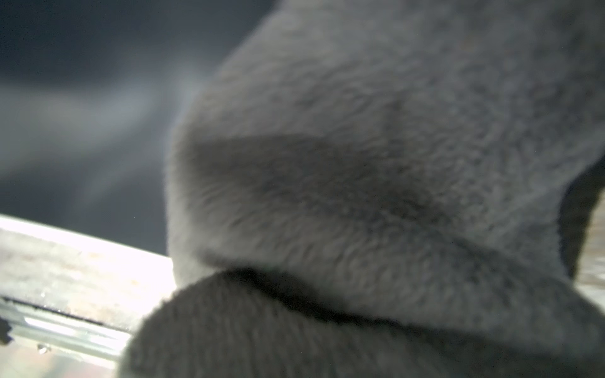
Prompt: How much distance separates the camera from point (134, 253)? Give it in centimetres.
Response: 10.9 centimetres

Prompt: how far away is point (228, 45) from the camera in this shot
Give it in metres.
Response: 0.058 metres

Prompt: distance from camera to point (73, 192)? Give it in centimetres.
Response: 9.1 centimetres

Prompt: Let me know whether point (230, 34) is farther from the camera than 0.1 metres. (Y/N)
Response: N

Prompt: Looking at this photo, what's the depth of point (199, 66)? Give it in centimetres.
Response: 6.1 centimetres

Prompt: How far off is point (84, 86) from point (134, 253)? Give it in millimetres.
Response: 76 millimetres

